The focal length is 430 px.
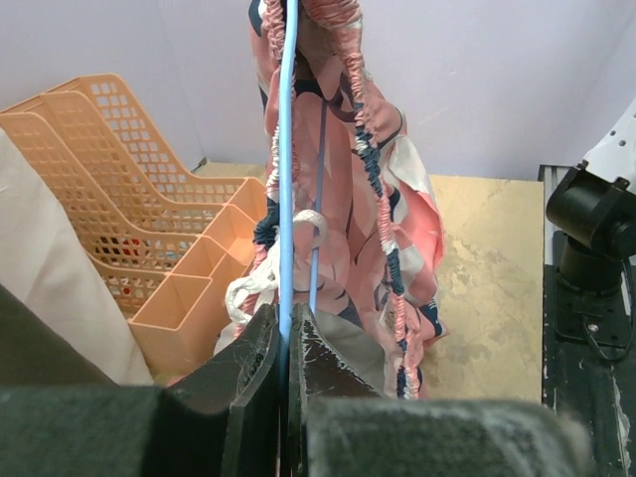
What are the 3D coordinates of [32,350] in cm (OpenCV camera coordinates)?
(-17.2, 6.7, 25.1)

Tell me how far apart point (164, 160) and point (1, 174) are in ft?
1.355

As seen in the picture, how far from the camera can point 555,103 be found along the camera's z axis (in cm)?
69.2

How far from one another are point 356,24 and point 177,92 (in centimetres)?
86.6

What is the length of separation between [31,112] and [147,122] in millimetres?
160

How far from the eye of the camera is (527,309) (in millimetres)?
515

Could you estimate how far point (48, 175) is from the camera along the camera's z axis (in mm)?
598

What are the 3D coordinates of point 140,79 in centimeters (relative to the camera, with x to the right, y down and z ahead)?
(-34.7, -31.0, 82.7)

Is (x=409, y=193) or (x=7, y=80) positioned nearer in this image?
(x=409, y=193)

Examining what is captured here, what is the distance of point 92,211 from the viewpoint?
2.035 feet

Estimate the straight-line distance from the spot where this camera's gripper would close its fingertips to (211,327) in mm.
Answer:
388

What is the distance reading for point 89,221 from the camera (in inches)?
24.99

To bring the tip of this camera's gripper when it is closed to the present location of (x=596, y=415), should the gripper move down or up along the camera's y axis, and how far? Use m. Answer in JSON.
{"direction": "down", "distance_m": 0.138}

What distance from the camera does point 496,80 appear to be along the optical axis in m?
0.702

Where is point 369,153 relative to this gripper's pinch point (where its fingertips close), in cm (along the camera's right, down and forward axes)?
(3.1, -6.0, 2.4)

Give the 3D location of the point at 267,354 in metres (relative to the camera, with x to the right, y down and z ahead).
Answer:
(-0.011, 0.026, 0.097)

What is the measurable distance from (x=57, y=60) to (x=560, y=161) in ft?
2.775

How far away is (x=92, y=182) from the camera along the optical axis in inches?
22.95

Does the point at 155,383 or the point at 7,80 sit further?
the point at 7,80

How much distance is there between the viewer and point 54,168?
23.21 inches

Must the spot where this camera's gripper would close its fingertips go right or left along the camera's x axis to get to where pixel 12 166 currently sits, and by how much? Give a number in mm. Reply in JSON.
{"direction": "left", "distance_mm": 235}

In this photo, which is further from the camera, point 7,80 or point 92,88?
point 92,88

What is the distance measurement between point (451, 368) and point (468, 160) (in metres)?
0.458

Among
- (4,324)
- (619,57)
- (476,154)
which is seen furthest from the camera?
(476,154)

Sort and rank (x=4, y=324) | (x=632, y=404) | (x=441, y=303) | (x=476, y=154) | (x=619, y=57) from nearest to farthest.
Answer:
1. (x=4, y=324)
2. (x=632, y=404)
3. (x=441, y=303)
4. (x=619, y=57)
5. (x=476, y=154)

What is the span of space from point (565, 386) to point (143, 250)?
1.889 ft

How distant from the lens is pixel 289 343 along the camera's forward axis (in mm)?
107
